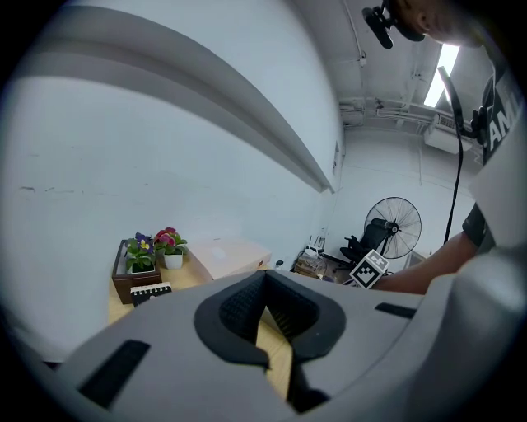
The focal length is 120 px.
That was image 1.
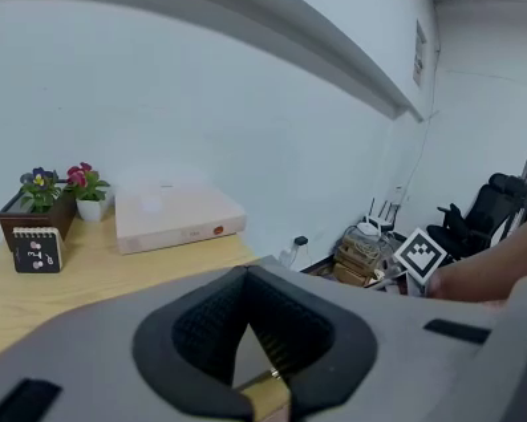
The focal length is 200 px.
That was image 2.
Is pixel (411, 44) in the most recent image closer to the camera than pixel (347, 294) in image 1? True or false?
false

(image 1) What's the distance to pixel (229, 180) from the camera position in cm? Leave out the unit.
59.2

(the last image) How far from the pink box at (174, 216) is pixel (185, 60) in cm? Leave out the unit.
45.8

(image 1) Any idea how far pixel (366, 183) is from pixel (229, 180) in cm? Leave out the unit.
276.2

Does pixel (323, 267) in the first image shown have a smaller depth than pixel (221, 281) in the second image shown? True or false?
false

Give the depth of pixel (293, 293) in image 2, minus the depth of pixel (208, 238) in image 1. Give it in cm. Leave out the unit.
-48.0

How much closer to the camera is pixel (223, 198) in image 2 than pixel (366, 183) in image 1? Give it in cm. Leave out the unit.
149.3

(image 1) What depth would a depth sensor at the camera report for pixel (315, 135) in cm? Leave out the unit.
94.1

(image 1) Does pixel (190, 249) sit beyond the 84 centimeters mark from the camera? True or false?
false

